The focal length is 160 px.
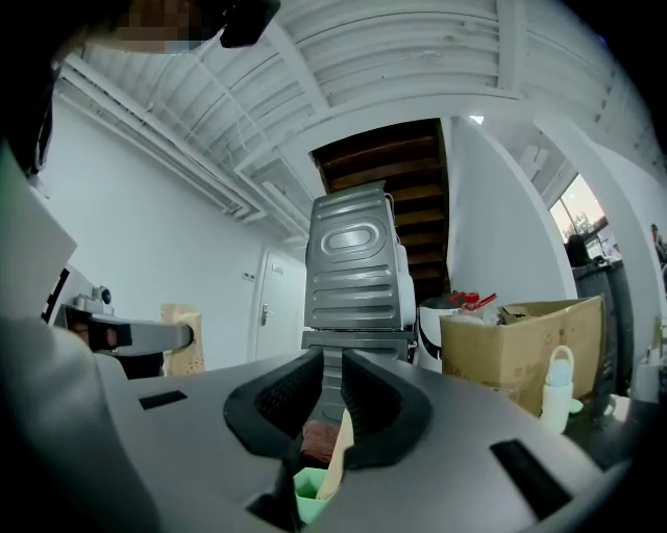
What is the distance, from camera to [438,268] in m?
1.97

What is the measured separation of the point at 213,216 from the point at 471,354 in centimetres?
249.6

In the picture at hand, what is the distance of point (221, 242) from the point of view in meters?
1.72

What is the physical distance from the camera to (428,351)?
104.1cm

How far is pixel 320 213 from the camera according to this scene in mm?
941

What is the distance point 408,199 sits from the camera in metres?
1.46

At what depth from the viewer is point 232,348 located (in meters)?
1.68

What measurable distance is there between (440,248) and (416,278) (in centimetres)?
52.5

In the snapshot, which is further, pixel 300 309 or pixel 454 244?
pixel 300 309

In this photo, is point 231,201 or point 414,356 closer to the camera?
point 414,356

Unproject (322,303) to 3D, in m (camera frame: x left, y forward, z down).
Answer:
(0.059, 0.761, 0.163)

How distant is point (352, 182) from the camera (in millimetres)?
1501

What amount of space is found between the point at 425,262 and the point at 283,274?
2270 mm

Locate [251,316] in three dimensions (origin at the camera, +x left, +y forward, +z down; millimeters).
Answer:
(1166, 2018, 658)

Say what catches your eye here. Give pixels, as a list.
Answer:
- cardboard box (521, 345)
- cup (311, 490)

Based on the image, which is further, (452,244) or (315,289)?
(452,244)

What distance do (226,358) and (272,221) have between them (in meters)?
2.07

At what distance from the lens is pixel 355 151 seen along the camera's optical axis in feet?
4.29
